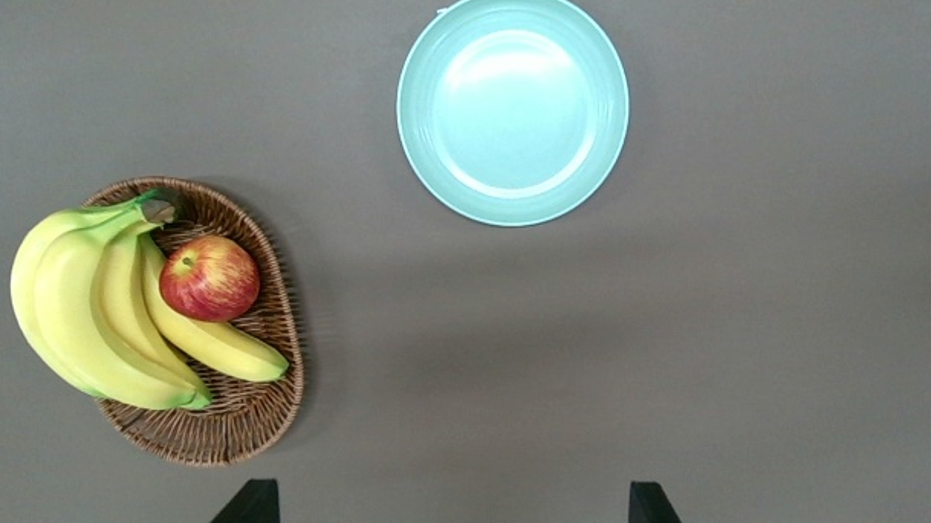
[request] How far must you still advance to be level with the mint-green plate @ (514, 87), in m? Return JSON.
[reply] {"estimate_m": 0.372}
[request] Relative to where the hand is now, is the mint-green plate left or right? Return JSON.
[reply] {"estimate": "right"}
